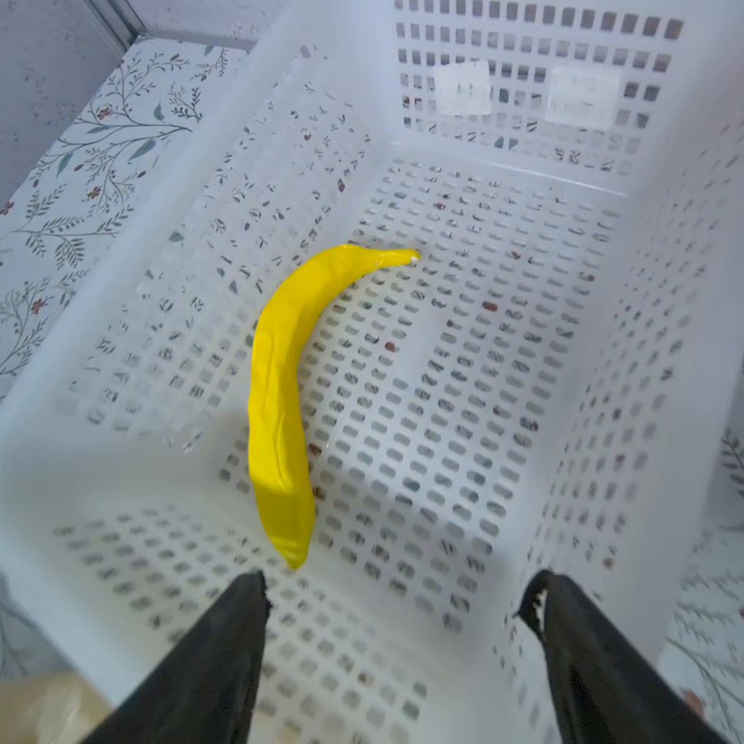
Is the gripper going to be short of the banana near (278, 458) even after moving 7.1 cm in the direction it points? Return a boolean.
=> True
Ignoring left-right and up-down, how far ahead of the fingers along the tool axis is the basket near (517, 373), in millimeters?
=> 162 mm
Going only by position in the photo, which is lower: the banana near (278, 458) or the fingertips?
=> The fingertips
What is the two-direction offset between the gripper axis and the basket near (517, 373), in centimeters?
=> Right: 6.8 cm and down: 3.0 cm
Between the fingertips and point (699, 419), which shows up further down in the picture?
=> The fingertips
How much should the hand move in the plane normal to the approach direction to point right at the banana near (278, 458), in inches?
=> Left: 2.8 in and down: 2.3 in
